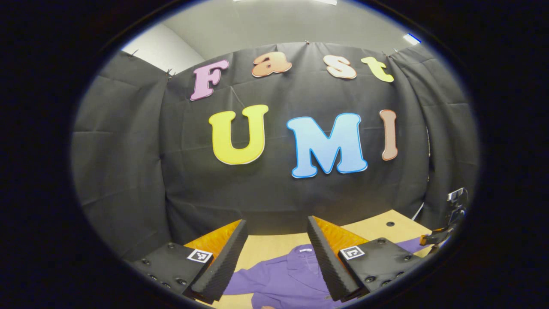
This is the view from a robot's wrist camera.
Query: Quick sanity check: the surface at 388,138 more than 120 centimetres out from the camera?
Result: No
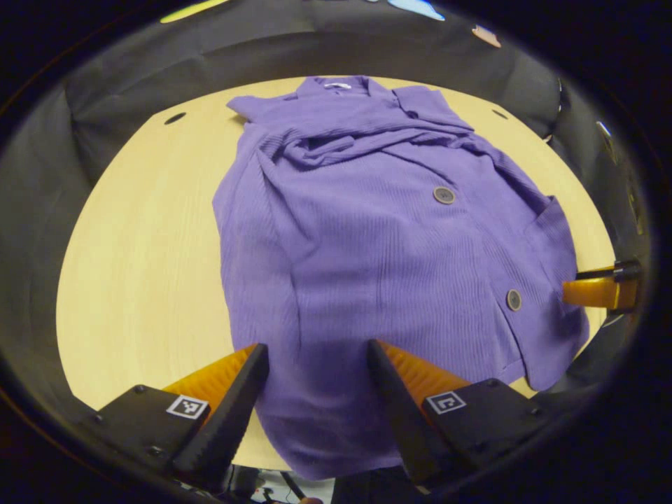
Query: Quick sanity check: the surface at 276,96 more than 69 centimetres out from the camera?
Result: No
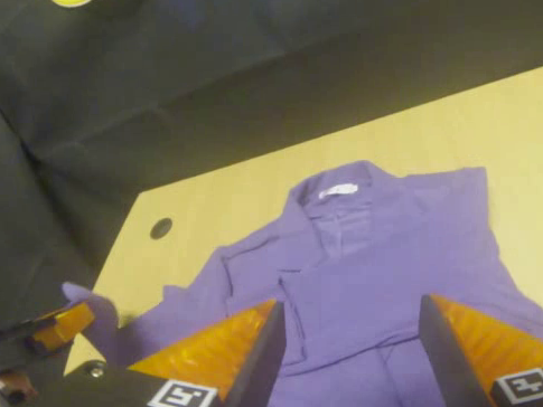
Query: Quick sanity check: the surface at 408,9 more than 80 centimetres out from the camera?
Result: No
